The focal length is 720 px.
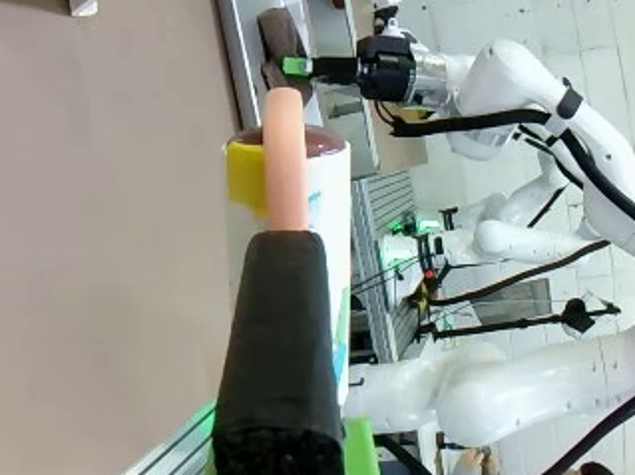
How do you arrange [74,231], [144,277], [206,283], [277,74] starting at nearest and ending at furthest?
[74,231], [144,277], [206,283], [277,74]

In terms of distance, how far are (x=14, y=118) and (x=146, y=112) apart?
18.9 cm

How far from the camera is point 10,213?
0.436 meters

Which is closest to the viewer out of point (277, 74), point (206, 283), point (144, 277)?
point (144, 277)

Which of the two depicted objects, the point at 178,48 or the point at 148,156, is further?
the point at 178,48

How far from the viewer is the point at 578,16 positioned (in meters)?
3.721

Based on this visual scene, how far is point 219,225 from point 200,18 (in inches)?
9.22

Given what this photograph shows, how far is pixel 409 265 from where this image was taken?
231.4 centimetres

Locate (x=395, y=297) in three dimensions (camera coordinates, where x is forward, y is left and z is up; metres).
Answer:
(2.341, -0.256, -0.194)

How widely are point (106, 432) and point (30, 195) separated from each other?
18.2 cm

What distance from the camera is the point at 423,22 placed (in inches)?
160.93

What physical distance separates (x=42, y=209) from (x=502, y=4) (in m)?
3.862

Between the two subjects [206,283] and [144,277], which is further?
[206,283]

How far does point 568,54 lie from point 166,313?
145.42 inches

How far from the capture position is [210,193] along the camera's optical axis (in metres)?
0.738

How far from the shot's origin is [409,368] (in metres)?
1.085

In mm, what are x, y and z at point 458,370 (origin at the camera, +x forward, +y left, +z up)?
(1060, -215, -200)

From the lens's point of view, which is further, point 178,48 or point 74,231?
point 178,48

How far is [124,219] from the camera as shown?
571mm

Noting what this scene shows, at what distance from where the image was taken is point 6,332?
41.5 centimetres

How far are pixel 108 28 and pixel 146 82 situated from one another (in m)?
0.068

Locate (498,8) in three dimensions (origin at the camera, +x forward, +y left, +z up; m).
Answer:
(3.898, -1.036, 1.315)

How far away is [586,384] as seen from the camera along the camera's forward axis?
0.936 m
